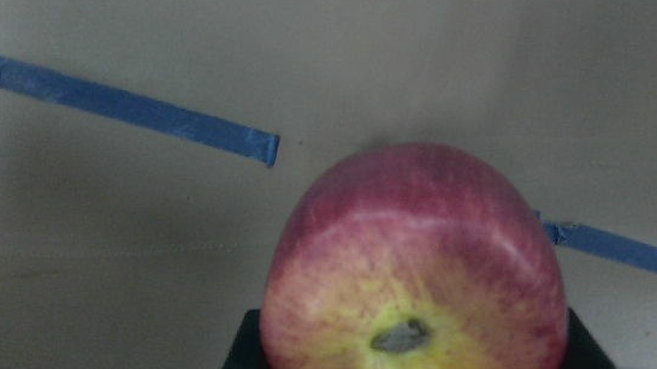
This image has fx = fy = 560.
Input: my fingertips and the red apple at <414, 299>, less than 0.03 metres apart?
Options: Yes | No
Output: No
